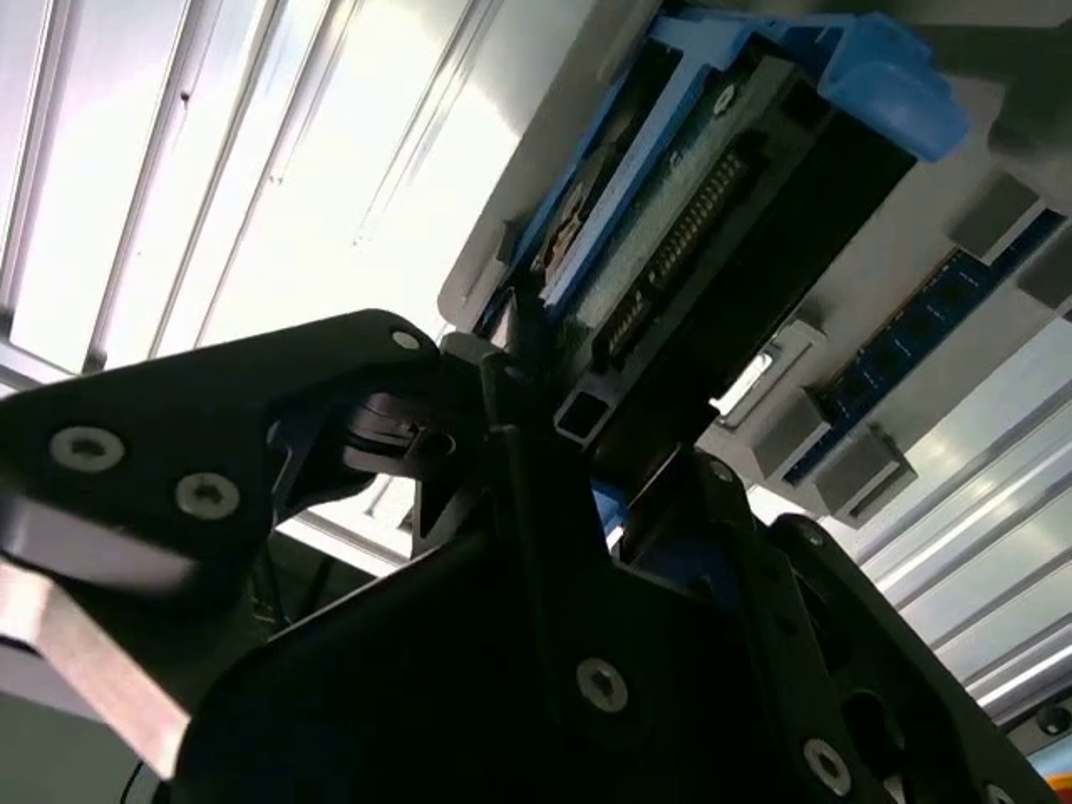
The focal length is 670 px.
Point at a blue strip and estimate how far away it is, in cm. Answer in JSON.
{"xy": [965, 280], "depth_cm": 23.4}
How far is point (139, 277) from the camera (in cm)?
27.4
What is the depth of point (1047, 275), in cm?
23.6
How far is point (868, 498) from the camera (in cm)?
27.9
